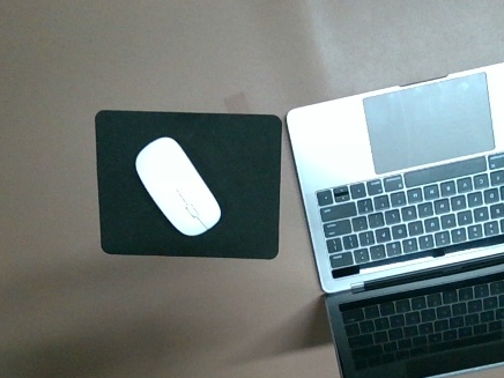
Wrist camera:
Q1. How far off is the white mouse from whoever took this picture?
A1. 0.483m

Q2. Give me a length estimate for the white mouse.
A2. 0.112m

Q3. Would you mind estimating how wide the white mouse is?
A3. 0.056m

